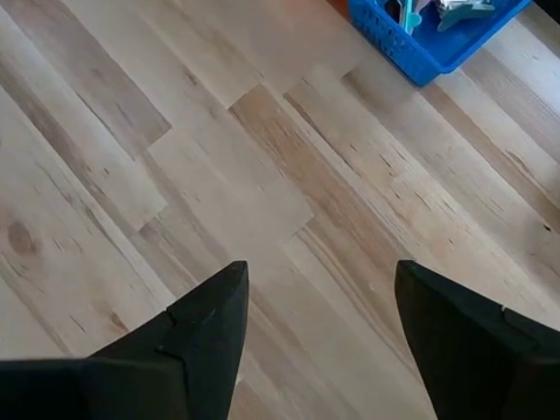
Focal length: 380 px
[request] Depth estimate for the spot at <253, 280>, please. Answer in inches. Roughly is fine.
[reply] 12
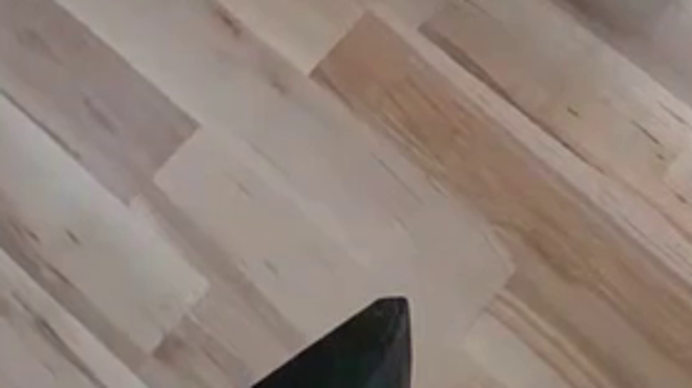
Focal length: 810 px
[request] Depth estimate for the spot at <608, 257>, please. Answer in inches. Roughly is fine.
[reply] 12
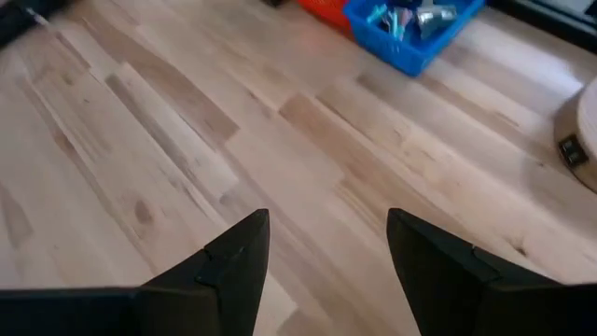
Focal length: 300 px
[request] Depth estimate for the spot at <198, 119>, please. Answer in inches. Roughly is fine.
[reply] 15
